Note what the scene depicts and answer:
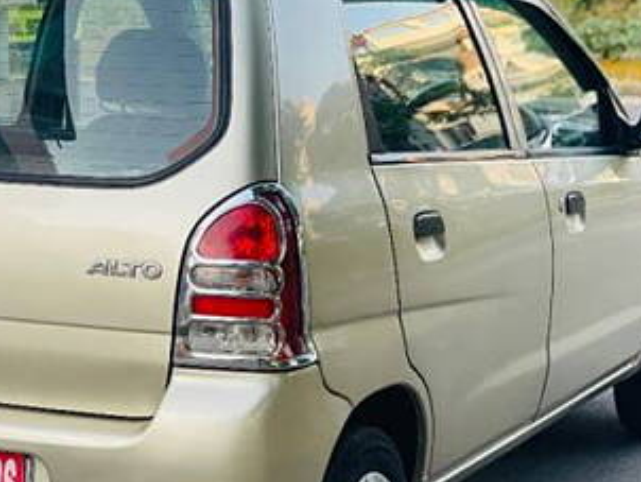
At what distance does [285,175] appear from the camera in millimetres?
3782

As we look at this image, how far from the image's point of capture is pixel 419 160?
437cm

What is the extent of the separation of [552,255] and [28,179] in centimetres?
178

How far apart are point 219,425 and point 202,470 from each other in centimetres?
9

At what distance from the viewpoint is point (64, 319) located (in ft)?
12.1

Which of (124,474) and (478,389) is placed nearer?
(124,474)

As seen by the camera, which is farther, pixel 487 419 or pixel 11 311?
pixel 487 419

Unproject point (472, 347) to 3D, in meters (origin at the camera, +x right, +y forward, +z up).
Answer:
(0.37, 4.54, -0.26)

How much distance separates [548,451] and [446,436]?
74.7 inches

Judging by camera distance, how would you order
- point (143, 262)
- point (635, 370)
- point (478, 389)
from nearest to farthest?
point (143, 262)
point (478, 389)
point (635, 370)

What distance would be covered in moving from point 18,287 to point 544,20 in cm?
232

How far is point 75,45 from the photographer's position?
3959 mm

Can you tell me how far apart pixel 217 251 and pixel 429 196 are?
85 centimetres

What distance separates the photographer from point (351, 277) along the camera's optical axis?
12.9 feet

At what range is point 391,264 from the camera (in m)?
4.11

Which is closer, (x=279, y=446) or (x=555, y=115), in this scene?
(x=279, y=446)

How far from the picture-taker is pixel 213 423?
3622mm

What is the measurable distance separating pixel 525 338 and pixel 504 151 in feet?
1.61

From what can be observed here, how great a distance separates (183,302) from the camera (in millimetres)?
3655

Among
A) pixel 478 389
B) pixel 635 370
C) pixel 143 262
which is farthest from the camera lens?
pixel 635 370

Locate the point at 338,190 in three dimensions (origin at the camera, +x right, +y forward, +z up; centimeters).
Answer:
(4, 395, 11)

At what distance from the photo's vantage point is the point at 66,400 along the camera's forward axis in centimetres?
372

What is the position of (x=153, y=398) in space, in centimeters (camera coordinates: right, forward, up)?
(-33, 367, -31)
